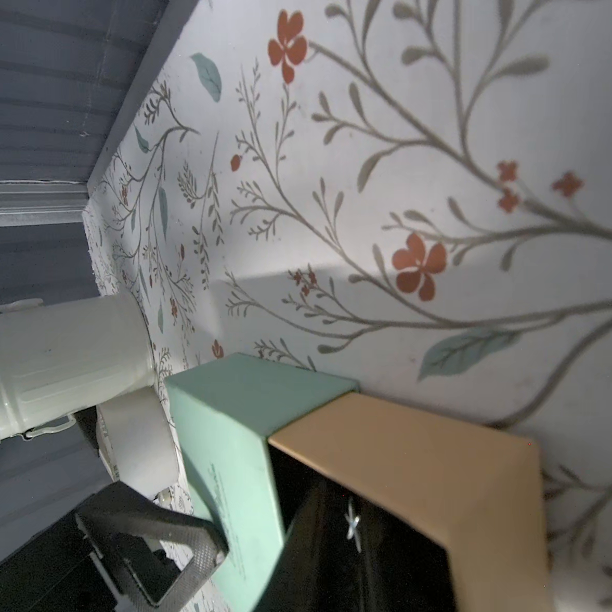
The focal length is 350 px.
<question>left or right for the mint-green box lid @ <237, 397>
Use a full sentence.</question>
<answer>To reach the mint-green box lid @ <237, 397>, the hand has to go left.</answer>
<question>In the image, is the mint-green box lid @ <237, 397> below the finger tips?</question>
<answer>No.</answer>
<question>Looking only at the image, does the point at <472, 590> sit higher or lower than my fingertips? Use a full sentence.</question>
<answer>The point at <472, 590> is lower in the image.</answer>
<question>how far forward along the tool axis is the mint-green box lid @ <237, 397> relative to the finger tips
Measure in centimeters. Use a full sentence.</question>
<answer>The approach depth from the fingertips to the mint-green box lid @ <237, 397> is about 3.1 cm.</answer>
